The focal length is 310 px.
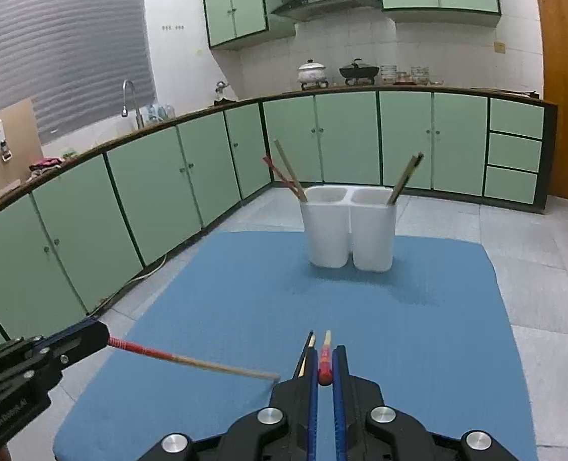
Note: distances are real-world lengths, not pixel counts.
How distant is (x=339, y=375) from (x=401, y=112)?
2.061 metres

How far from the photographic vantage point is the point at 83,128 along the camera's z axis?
1.642 metres

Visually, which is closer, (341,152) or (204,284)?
(204,284)

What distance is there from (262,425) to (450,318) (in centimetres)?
37.4

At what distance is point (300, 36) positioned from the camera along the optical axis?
2.412 m

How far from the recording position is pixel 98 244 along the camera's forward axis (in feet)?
4.464

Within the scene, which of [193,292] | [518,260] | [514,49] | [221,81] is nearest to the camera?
[193,292]

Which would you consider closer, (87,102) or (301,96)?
(87,102)

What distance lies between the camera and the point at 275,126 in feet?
7.753

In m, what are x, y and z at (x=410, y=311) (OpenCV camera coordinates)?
(0.172, 0.109, 0.386)

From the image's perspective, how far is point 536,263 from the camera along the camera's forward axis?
3.741ft

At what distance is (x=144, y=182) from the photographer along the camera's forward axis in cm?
156.4

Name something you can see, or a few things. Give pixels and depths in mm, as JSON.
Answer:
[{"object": "white two-cup utensil holder", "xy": [350, 230], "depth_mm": 472}, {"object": "blue table mat", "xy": [234, 295], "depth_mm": 492}]

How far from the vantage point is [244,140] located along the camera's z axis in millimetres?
2247

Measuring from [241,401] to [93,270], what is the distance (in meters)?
1.379

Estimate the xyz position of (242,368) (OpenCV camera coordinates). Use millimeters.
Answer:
(-55, 167, 351)

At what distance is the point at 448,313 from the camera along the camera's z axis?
1.206 ft

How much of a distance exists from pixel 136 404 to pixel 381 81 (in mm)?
2367
